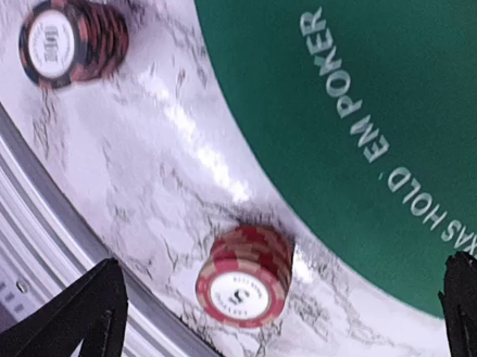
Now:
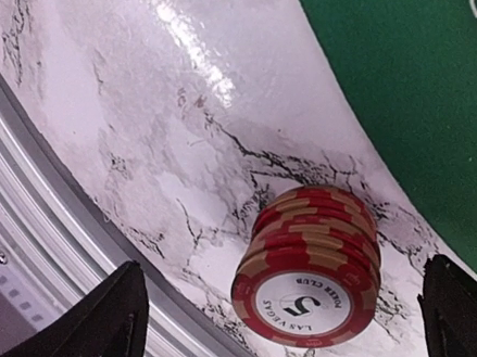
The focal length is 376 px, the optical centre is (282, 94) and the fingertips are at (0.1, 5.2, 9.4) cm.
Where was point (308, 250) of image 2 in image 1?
[238, 260]
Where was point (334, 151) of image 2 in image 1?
[259, 202]
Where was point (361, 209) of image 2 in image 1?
[278, 238]
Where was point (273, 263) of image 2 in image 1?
[218, 268]
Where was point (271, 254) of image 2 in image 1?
[217, 263]
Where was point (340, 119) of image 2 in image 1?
[261, 182]
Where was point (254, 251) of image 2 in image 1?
[207, 262]
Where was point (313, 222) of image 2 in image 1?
[242, 244]
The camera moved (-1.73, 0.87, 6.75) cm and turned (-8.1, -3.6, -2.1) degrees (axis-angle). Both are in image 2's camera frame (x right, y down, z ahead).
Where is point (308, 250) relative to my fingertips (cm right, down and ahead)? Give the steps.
Same point in image 1: (238, 260)
Lens distortion: too large to triangulate
Depth by eye ≈ 8.5 cm
Right of the camera ≈ 0.6 cm
Down from the camera ≈ 3.7 cm
From the fingertips = (right, down, depth) - fingertips = (0.6, 3.7, 8.5) - (0.1, 5.2, 9.4) = (0.5, -1.5, -0.9) cm
Between the fingers? maybe
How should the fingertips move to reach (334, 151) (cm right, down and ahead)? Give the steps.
Same point in image 1: (259, 202)
Lens distortion: small
Corrected for the turn = (259, 202) rotated by (8.1, 3.6, 2.1) degrees = (280, 146)
Shift in x = 280 - 334 = -54 px
Pixels from centre = 280 - 282 = -2 px
Depth = (focal length · move right - pixels from centre · move ahead) / shift = (376 · (-1.73) - (-2) · 6.75) / (-54) = (-650.48 - (-13.5)) / (-54) = -636.98 / (-54) = 11.8 cm
Right of the camera = (x - centre x) · depth / focal length = (334 - 282) · 11.8 / 376 = 1.6 cm
Down from the camera = (y - centre y) · depth / focal length = (151 - 94) · 11.8 / 376 = 1.8 cm
From the fingertips = (right, down, depth) - fingertips = (1.6, 1.8, 11.8) - (0.1, 5.2, 9.4) = (1.5, -3.4, 2.4) cm
Between the fingers? no
